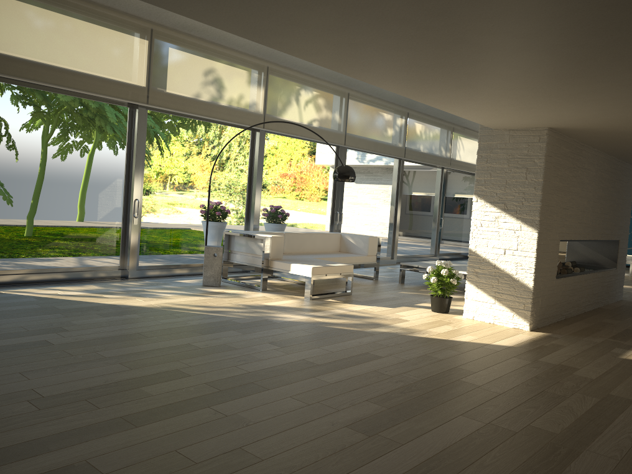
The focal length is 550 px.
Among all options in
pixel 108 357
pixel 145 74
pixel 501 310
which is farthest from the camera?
pixel 145 74

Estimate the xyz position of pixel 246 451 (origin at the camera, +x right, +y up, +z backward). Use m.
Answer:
(-0.30, -0.91, -2.36)

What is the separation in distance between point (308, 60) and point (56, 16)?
3.60 m

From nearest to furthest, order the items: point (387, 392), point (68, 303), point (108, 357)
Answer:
point (387, 392) → point (108, 357) → point (68, 303)

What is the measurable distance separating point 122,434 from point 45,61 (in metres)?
4.53

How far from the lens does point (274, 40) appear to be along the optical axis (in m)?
3.04

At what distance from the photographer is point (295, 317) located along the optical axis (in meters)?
5.16

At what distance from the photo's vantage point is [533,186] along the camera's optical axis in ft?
17.3

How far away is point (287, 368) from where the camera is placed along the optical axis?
11.7 feet

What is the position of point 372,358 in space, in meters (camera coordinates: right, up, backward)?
(0.40, -0.87, -3.95)

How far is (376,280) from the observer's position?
8.28 metres

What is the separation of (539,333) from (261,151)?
4500 mm

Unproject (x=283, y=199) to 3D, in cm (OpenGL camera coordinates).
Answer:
(-50, 57, -842)

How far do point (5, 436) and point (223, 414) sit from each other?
941mm

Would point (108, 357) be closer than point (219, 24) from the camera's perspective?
No

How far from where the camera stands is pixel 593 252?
26.0 ft

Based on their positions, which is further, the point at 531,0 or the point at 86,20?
the point at 86,20

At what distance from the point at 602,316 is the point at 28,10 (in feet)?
23.1

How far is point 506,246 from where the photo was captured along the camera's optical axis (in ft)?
17.9

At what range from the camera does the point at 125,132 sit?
657 cm

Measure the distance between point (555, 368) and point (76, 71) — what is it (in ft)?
17.6

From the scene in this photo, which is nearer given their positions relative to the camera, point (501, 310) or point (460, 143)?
point (501, 310)

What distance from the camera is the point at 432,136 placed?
11.4 m
